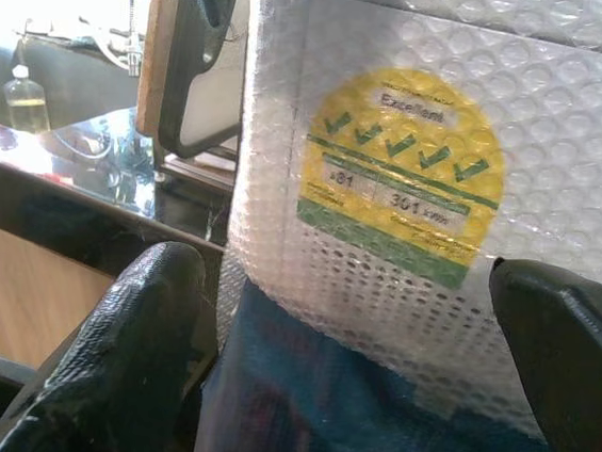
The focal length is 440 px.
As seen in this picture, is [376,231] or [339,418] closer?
[376,231]

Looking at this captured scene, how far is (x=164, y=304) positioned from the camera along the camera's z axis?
7.5 cm

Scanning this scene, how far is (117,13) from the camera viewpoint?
2.701 ft

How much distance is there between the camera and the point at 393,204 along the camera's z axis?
0.594ft

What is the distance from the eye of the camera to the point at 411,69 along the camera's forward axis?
0.494ft

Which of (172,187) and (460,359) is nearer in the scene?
(460,359)

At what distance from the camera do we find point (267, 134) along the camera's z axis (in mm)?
202

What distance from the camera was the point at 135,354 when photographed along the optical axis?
0.212ft

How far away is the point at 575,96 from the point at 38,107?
106.2 centimetres

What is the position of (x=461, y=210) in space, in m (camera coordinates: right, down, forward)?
(0.062, -0.006, 0.166)

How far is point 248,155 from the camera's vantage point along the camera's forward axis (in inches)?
8.52

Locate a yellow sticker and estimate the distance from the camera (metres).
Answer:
[403,181], 0.174 metres

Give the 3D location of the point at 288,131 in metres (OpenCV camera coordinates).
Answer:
(-0.005, -0.042, 0.193)

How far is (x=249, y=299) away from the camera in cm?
30.4

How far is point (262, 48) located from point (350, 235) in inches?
3.54

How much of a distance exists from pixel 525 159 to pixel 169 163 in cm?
41.1

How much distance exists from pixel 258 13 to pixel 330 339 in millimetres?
183

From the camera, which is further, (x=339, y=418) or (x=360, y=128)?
(x=339, y=418)
